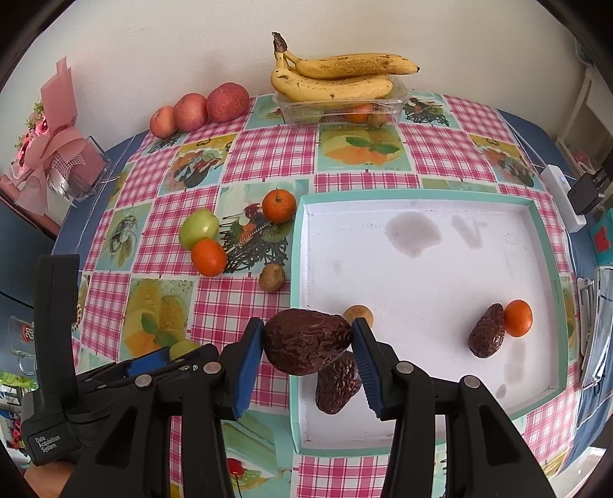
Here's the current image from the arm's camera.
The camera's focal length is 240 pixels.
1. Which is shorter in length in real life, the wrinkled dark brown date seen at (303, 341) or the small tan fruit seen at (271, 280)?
the small tan fruit
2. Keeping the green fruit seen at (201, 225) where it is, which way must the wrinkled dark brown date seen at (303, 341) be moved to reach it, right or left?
left
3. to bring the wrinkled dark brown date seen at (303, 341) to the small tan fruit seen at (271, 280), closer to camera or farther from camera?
farther
